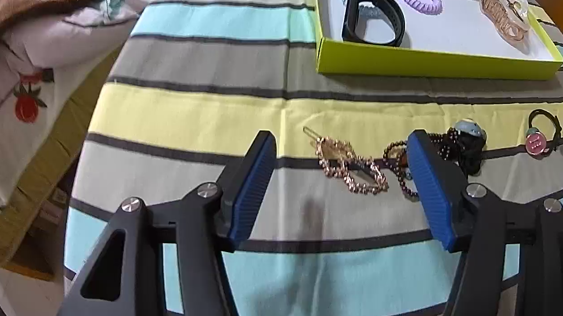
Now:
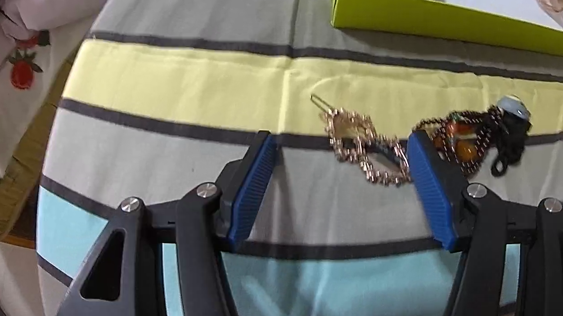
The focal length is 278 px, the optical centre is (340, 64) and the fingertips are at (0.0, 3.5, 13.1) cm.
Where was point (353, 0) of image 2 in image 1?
[332, 51]
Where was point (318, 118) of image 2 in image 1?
[309, 145]
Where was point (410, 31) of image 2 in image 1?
[381, 73]
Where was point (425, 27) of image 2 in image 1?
[393, 68]
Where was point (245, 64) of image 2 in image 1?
[249, 105]
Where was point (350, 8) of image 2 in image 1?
[330, 58]
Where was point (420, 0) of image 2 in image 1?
[387, 49]
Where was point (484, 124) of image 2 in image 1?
[445, 143]
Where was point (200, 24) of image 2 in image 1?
[210, 73]
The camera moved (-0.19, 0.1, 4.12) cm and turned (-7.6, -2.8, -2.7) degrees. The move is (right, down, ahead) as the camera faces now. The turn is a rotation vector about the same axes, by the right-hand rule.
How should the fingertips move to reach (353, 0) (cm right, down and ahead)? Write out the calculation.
Same point in image 1: (332, 51)
Lens distortion: too large to triangulate
Depth by eye ≈ 15.0 cm
Right of the camera = (x − centre x) × depth ÷ focal length = (353 − 340) × 15.0 ÷ 278 = 0.7 cm
Down from the camera = (y − centre y) × depth ÷ focal length = (0 − 64) × 15.0 ÷ 278 = -3.5 cm
Offset = (right, down, depth) − fingertips = (0.7, -3.5, 15.0) − (0.0, 3.5, 13.1) = (0.7, -7.0, 1.9) cm
Would the fingertips close on that exact spot? no
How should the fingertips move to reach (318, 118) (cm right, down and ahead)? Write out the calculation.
Same point in image 1: (309, 145)
Lens distortion: too large to triangulate
Depth by eye ≈ 13.4 cm
Right of the camera = (x − centre x) × depth ÷ focal length = (318 − 340) × 13.4 ÷ 278 = -1.1 cm
Down from the camera = (y − centre y) × depth ÷ focal length = (118 − 64) × 13.4 ÷ 278 = 2.6 cm
Offset = (right, down, depth) − fingertips = (-1.1, 2.6, 13.4) − (0.0, 3.5, 13.1) = (-1.1, -0.9, 0.3) cm
Would the fingertips close on that exact spot? maybe
